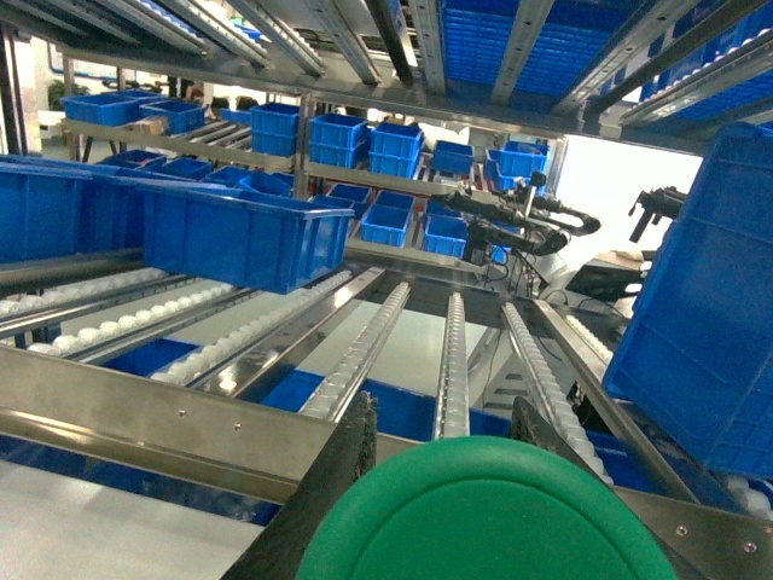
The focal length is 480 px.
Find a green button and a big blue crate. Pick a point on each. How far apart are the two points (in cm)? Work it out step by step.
Green button: pixel (489, 508), depth ≈ 6.4 cm
Big blue crate: pixel (269, 242), depth ≈ 89.7 cm
Difference across the image ≈ 28.0 cm
Depth difference = 89.7 - 6.4 = 83.3 cm
Total distance = √(difference across the image² + depth difference²) = √(28.0² + 83.3²) = 87.9 cm
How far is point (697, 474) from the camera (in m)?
0.464
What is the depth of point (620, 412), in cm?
58.4
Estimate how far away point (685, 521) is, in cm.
41.0
